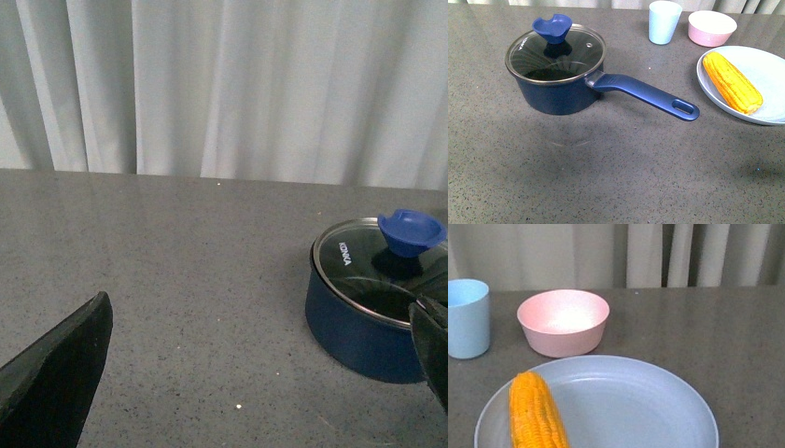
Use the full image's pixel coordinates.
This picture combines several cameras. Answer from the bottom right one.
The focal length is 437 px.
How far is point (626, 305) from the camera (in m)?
0.66
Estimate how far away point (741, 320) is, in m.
0.62
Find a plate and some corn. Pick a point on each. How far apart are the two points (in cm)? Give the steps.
Plate: pixel (644, 433), depth ≈ 42.3 cm
Corn: pixel (540, 438), depth ≈ 36.0 cm
Offset across the image ≈ 9.4 cm
Depth offset = 42.3 - 36.0 = 6.3 cm
Total distance = √(offset across the image² + depth offset²) = √(9.4² + 6.3²) = 11.3 cm
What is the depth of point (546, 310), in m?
0.60
